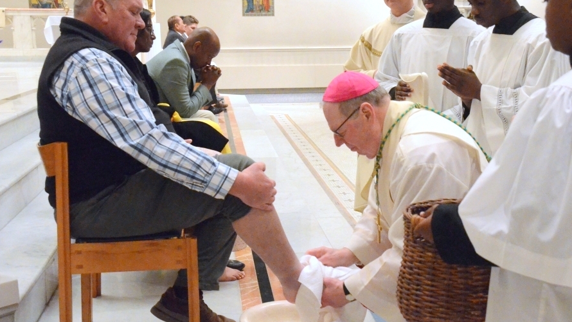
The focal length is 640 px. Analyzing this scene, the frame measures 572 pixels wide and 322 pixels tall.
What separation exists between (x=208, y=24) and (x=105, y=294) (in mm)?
12113

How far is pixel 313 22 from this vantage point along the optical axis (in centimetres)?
1512

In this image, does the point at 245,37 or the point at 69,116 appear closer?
the point at 69,116

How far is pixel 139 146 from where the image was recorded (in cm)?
242

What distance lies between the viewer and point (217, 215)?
2.82 meters

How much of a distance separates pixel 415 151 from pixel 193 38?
3.45 meters

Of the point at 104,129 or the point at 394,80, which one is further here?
the point at 394,80

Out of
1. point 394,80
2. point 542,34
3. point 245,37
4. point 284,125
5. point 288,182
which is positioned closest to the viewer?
point 542,34

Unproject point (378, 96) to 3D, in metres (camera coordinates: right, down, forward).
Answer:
(0.37, -0.26, 2.55)

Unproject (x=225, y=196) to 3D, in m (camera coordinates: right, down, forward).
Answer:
(-0.24, 0.14, 2.56)

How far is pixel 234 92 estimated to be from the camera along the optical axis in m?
15.2

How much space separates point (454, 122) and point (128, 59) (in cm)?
138

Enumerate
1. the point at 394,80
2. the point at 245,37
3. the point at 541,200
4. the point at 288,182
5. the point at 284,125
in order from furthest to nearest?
the point at 245,37 → the point at 284,125 → the point at 288,182 → the point at 394,80 → the point at 541,200

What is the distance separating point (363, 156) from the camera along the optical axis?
297cm

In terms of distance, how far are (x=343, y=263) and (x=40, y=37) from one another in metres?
11.8

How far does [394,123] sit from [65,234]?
1344 millimetres

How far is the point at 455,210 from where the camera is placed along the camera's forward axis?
1642 millimetres

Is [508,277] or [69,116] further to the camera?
[69,116]

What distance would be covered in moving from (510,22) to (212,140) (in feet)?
6.03

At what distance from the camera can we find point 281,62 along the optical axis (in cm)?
1521

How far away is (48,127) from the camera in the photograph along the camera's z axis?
8.32 feet

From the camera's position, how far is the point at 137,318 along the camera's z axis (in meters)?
3.19

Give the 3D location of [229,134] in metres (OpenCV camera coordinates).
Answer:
(-0.70, -0.33, 8.03)
